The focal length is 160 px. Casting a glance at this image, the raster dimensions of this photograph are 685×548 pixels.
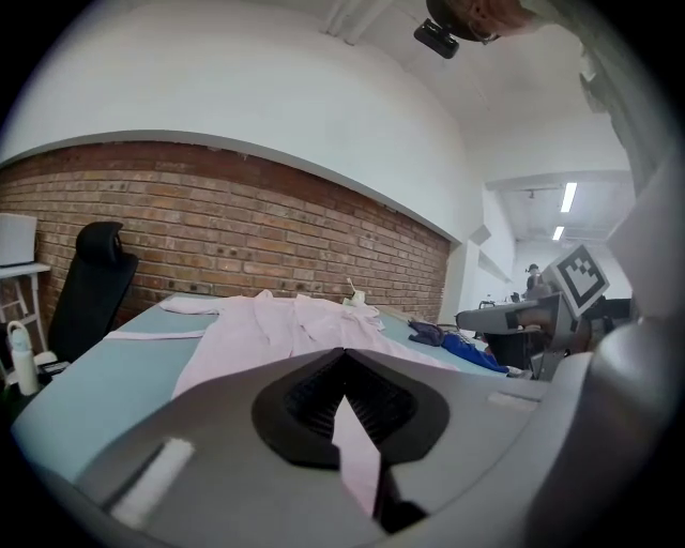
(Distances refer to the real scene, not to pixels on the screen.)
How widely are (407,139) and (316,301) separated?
1232 mm

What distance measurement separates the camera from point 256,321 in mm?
450

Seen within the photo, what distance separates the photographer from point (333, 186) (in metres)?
0.852

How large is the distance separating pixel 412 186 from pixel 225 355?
4.094ft

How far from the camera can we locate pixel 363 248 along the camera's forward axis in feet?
3.266

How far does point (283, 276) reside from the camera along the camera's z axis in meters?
0.774

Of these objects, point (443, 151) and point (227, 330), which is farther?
point (443, 151)

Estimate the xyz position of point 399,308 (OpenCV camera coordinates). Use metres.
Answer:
(0.467, 0.294, 1.232)

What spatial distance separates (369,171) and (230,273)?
34.30 inches

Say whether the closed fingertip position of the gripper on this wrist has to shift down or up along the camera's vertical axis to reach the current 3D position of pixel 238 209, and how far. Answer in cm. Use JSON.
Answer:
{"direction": "up", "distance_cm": 34.1}

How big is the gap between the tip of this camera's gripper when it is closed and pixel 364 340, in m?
0.382

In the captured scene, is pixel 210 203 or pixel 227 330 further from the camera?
pixel 210 203

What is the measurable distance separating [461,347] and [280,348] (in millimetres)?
553

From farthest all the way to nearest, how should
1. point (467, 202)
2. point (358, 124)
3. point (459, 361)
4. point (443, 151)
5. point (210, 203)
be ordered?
point (467, 202) → point (443, 151) → point (358, 124) → point (210, 203) → point (459, 361)

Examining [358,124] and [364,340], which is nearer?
[364,340]

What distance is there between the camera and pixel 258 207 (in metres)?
0.681

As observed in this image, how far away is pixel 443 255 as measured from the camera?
151.5cm

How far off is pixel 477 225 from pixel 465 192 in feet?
1.304

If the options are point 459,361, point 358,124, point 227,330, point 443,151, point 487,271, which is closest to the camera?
point 227,330

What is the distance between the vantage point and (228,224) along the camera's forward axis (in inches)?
24.61

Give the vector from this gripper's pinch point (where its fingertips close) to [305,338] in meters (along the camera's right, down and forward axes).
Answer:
(-0.106, 0.129, 0.306)

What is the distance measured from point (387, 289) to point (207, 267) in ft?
3.573

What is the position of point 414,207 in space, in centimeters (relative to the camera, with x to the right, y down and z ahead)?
(49.5, -44.0, 99.2)

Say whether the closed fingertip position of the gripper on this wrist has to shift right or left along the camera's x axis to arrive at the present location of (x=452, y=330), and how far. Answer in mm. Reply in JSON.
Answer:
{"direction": "right", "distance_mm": 474}

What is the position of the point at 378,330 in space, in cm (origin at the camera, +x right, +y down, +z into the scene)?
(14.1, 22.2, 58.7)

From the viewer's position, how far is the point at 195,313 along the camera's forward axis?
1.331ft

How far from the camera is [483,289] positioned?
2516 millimetres
